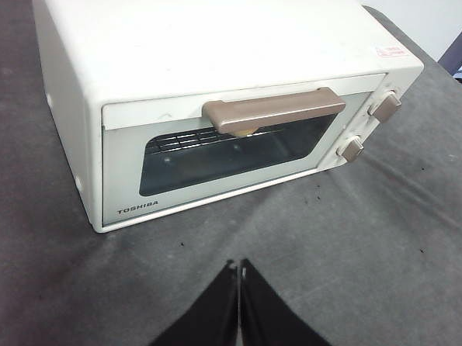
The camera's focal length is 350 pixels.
The Euclidean distance from the gripper fingertips to the beige handle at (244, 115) is one hundred sixty-six millimetres.
